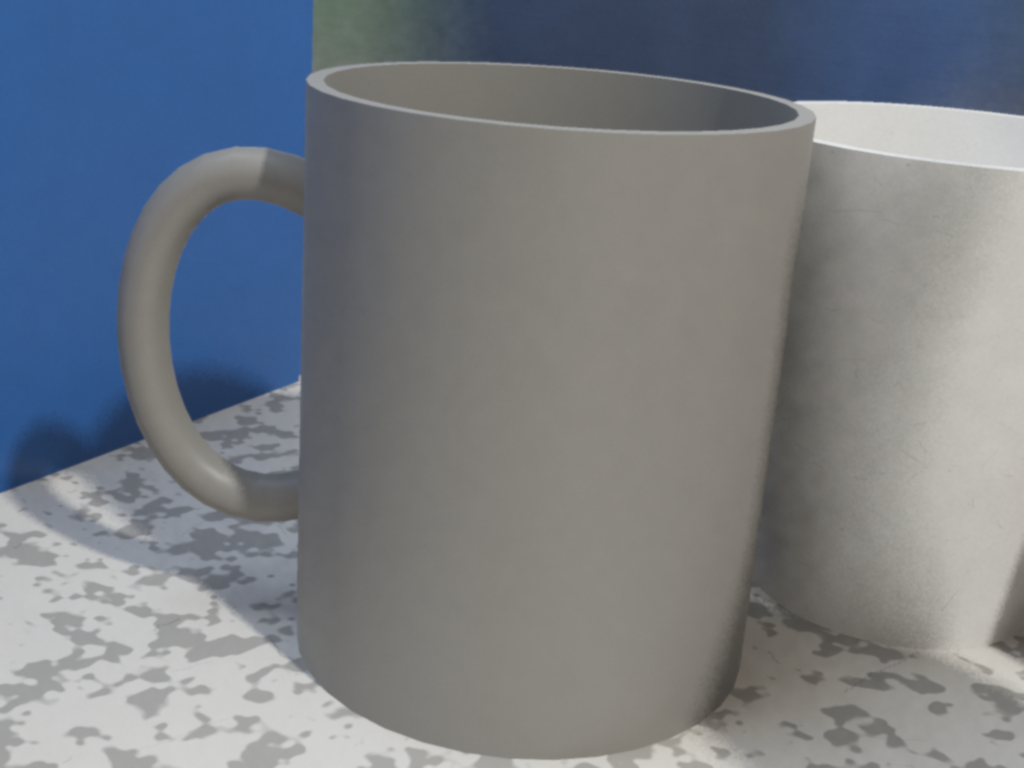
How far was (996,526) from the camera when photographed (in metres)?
0.274

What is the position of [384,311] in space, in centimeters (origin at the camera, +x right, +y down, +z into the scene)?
(-2.1, -1.2, 22.2)

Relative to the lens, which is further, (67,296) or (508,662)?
(67,296)

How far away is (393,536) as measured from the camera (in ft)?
0.764

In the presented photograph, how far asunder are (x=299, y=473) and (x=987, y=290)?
13.4cm

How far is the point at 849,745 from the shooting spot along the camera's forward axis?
0.250m

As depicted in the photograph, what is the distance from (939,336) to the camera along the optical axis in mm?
256

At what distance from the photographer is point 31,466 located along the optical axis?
1.098 ft

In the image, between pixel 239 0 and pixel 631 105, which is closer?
pixel 631 105

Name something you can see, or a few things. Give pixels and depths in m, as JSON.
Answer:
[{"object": "mug", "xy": [510, 389], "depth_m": 0.217}]

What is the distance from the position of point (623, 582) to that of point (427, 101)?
4.35 inches

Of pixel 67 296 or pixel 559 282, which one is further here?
pixel 67 296

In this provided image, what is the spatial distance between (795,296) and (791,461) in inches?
1.43

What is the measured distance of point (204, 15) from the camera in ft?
1.149

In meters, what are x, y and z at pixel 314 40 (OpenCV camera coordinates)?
(-0.090, -0.157, 0.622)

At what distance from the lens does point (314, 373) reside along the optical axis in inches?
9.55

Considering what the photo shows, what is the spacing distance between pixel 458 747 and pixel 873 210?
0.124m

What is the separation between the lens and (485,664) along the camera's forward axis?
234 mm
